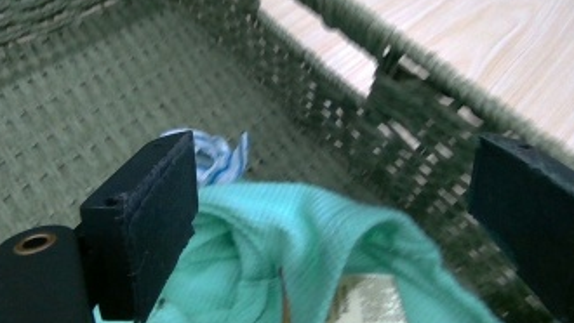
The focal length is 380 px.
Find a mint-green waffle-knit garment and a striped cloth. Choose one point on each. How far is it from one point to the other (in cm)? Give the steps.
Mint-green waffle-knit garment: at (272, 226), depth ≈ 17.3 cm
Striped cloth: at (220, 160), depth ≈ 20.1 cm
Offset across the image ≈ 4.1 cm
Depth offset = 20.1 - 17.3 = 2.8 cm
Straight-line distance = sqrt(offset across the image^2 + depth offset^2) = sqrt(4.1^2 + 2.8^2) = 5.0 cm
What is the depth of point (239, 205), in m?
0.175
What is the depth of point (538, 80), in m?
0.287
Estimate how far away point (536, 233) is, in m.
0.076
